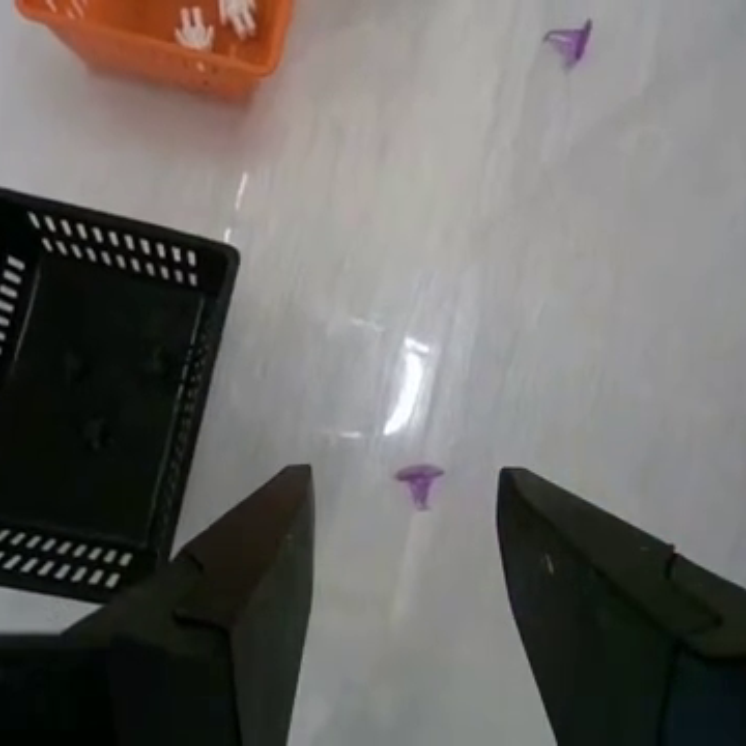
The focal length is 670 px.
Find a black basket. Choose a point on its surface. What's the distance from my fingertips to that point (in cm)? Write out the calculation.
Where the fingertips would meet: pixel (410, 497), depth ~ 11.0 cm
Black basket: pixel (73, 394), depth ~ 31.9 cm
Forward = object depth - fingertip depth = 31.9 - 11.0 = 20.9 cm
Right of the fingertips ~ -14.1 cm
Down from the fingertips ~ -1.2 cm
Distance = sqrt(forward**2 + right**2 + down**2) = sqrt(20.9**2 + (-14.1)**2 + (-1.2)**2) = 25.2 cm
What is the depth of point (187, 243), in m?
0.28
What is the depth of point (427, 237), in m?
0.35
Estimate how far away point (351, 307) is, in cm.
34.6
